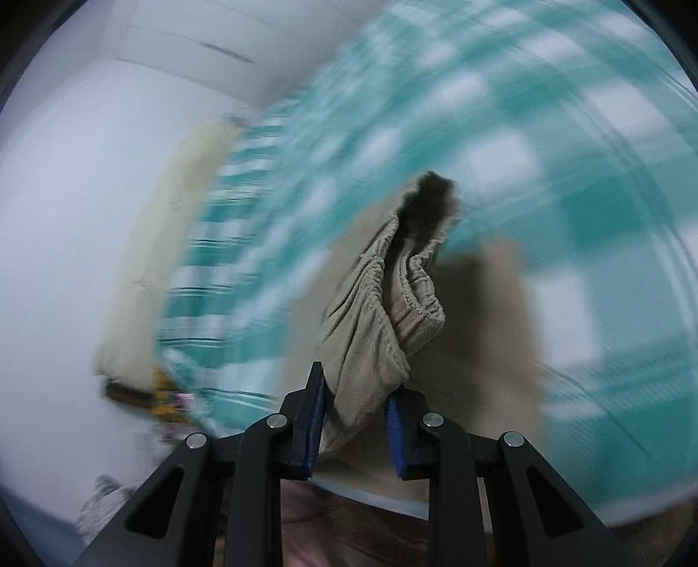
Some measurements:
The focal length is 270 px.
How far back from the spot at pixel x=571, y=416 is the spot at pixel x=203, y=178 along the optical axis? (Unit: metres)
1.043
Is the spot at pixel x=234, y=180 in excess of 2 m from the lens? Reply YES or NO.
NO
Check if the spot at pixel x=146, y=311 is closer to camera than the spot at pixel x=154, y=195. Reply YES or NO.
YES
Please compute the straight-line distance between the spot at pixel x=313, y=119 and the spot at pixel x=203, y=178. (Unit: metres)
0.719
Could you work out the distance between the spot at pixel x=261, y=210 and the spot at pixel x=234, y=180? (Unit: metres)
0.298
